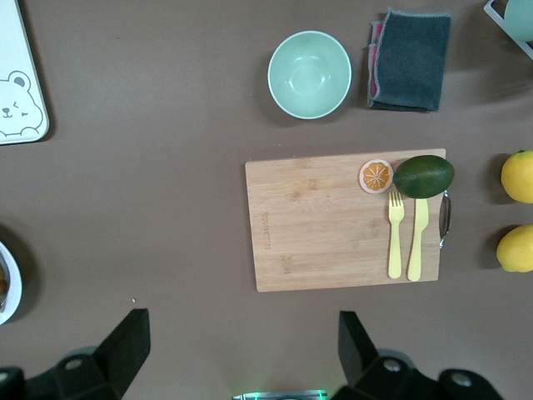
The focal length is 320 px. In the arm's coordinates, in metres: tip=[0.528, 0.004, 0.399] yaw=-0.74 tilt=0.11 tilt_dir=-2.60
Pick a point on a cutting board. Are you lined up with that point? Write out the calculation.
Cutting board: pixel (321, 231)
Where the gripper would land: (266, 186)
Error right in the image ≈ 0.093 m
Error up in the image ≈ -0.079 m
Image right, in the arm's axes = (cos(yaw), sin(yaw)) = (cos(-0.74), sin(-0.74)) = (0.738, -0.674)
Image up, in the arm's axes = (-sin(yaw), cos(yaw)) = (0.674, 0.738)
Move = error right × image right + error up × image up = 0.093 × (0.738, -0.674) + (-0.079) × (0.674, 0.738) = (0.015, -0.121) m
Goal = tip + move = (0.528, 0.004) + (0.015, -0.121) = (0.543, -0.117) m
Length of the move = √(0.015² + (-0.121)²) = 0.122 m
Lined up (within 0.02 m)? 0.122 ≥ 0.02, so no
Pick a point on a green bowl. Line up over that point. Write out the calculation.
Green bowl: pixel (310, 68)
Where the gripper would land: (266, 186)
Error right in the image ≈ 0.069 m
Error up in the image ≈ 0.185 m
Image right, in the arm's axes = (cos(yaw), sin(yaw)) = (cos(-0.74), sin(-0.74)) = (0.738, -0.674)
Image up, in the arm's axes = (-sin(yaw), cos(yaw)) = (0.674, 0.738)
Move = error right × image right + error up × image up = 0.069 × (0.738, -0.674) + 0.185 × (0.674, 0.738) = (0.176, 0.090) m
Goal = tip + move = (0.528, 0.004) + (0.176, 0.090) = (0.704, 0.094) m
Length of the move = √(0.176² + 0.090²) = 0.198 m
Already lined up (within 0.02 m)? 0.198 ≥ 0.02, so no
